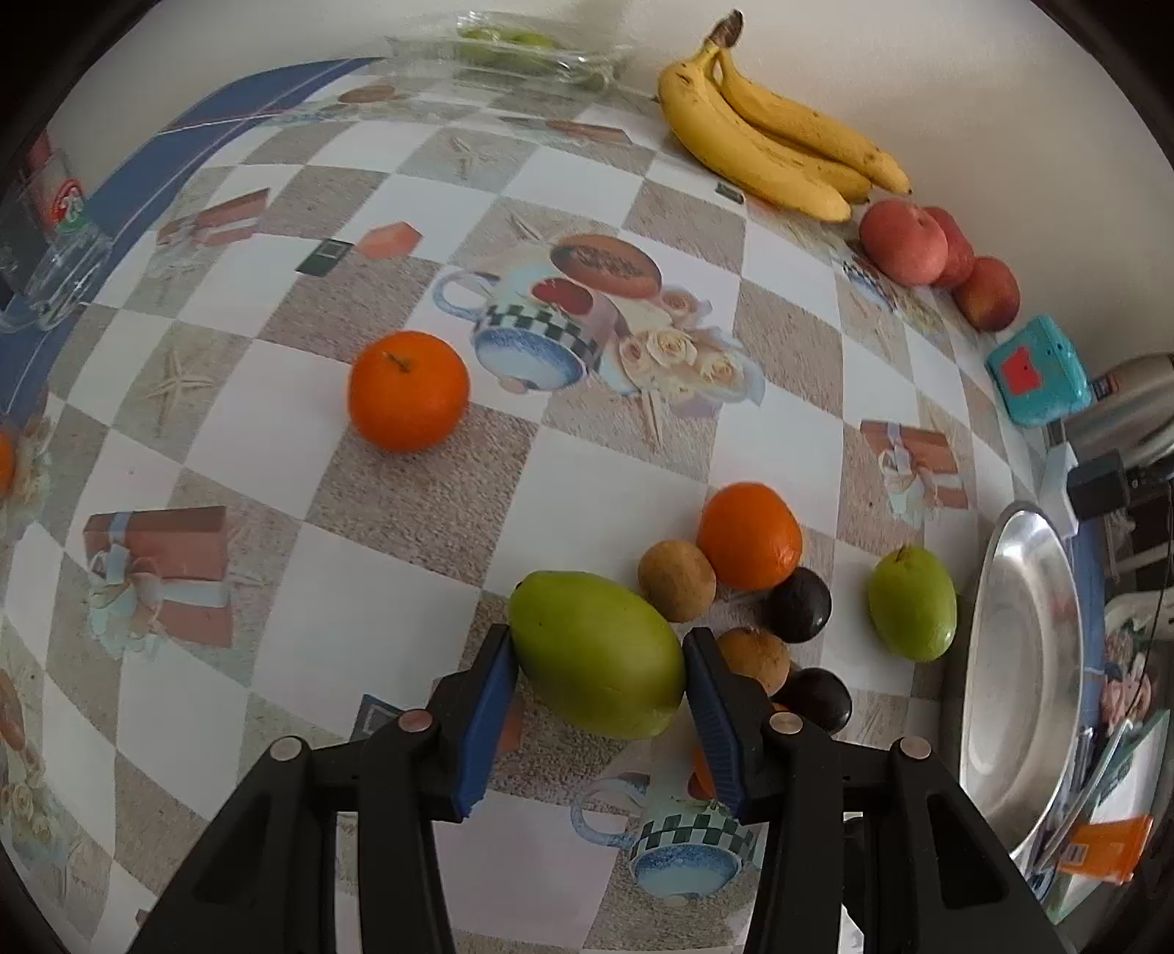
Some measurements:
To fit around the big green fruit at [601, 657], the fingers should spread 49 millimetres.
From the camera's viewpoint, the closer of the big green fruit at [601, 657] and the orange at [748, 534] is the big green fruit.
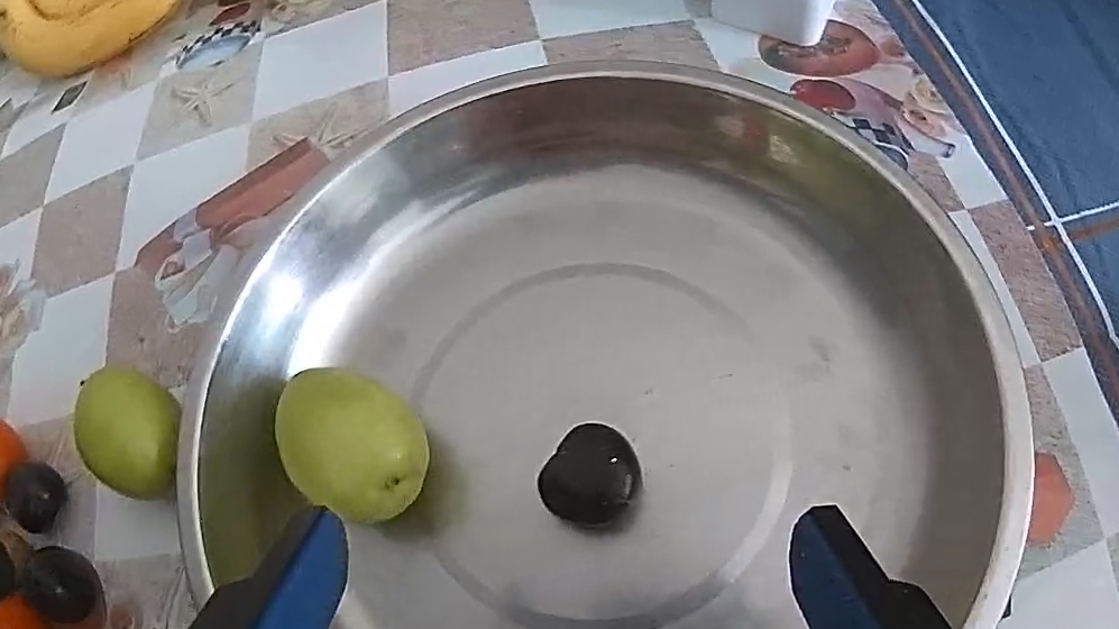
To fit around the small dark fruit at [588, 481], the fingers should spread 23 millimetres.
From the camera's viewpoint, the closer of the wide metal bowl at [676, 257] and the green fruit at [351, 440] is the green fruit.
